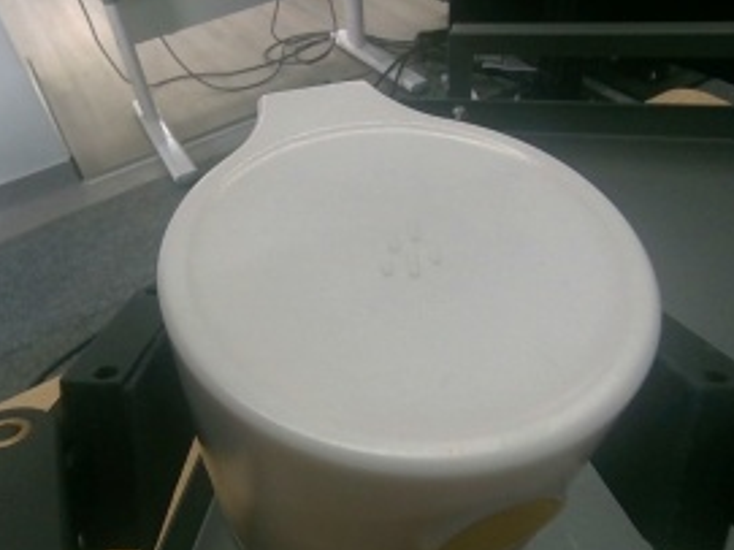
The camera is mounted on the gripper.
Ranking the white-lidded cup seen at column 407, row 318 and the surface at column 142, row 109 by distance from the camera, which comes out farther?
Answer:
the surface at column 142, row 109
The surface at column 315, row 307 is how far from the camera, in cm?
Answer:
7.5 cm
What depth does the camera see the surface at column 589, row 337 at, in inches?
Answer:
2.9 in
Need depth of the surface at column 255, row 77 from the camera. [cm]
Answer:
204.2 cm
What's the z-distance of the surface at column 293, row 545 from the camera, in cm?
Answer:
8.0 cm
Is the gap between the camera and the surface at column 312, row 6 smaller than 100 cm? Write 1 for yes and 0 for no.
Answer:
0
